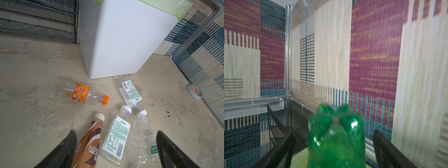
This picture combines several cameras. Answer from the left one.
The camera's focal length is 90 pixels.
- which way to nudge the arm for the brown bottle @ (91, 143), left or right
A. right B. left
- B. left
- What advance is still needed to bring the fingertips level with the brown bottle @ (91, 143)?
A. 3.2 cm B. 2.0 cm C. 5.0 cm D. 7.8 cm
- D. 7.8 cm
